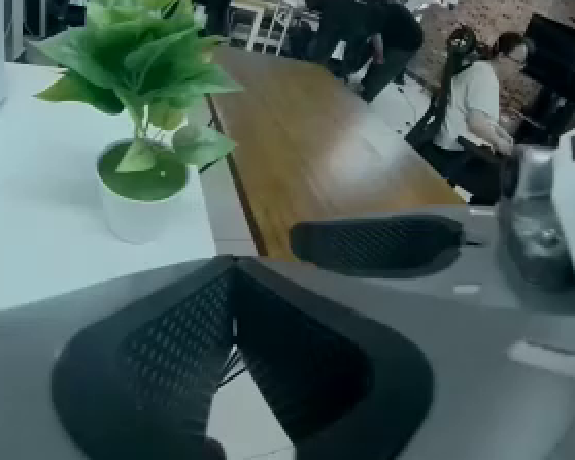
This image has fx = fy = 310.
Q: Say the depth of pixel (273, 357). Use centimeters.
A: Roughly 10.6 cm.
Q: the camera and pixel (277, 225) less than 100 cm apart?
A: Yes.
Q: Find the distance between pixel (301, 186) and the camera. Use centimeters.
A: Roughly 60.2 cm.
